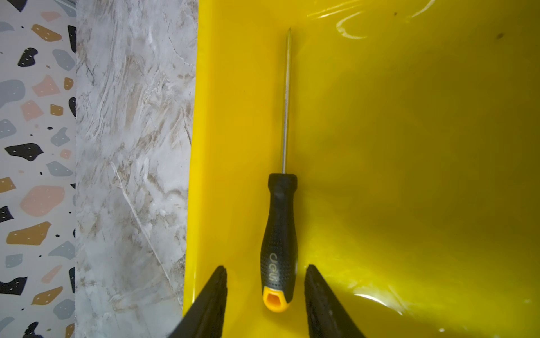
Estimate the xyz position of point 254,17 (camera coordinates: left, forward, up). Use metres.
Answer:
(0.007, 0.113, 0.083)

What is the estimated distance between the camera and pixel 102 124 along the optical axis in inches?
12.47

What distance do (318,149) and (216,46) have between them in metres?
0.085

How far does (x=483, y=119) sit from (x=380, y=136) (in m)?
0.044

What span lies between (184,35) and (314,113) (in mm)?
184

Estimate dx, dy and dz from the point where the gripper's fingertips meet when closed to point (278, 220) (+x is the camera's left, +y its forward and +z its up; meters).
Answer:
(-0.009, 0.027, 0.018)

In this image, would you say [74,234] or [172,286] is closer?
[172,286]

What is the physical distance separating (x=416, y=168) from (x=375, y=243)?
0.158 feet

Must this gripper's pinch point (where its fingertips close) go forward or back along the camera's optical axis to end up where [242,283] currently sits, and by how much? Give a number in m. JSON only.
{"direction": "forward", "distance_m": 0.029}

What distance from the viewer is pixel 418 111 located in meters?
0.106

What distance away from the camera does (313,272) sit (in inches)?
3.35

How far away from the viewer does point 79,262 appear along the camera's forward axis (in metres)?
0.358

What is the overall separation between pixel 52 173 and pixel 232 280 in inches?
20.10

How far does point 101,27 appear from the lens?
0.324 metres

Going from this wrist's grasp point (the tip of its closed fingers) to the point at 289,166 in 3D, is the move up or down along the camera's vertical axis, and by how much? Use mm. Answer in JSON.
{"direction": "up", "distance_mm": 51}

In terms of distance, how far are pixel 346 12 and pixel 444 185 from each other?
0.375ft

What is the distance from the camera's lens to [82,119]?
1.181ft

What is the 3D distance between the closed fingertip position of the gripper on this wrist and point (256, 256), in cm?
4.1

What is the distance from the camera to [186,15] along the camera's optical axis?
214mm

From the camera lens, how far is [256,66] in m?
0.119

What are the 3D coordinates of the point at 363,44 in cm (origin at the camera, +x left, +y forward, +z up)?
(-6.2, 11.9, 7.2)

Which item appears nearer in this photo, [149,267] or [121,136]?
[149,267]

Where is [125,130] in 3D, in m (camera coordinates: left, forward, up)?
(0.207, 0.278, 0.049)

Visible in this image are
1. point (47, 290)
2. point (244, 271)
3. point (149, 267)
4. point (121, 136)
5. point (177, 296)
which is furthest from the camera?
point (47, 290)

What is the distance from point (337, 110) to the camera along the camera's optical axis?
0.415 ft

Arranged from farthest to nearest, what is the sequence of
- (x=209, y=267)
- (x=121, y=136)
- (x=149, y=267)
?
(x=121, y=136) > (x=149, y=267) > (x=209, y=267)

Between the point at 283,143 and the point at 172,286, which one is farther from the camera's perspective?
the point at 172,286
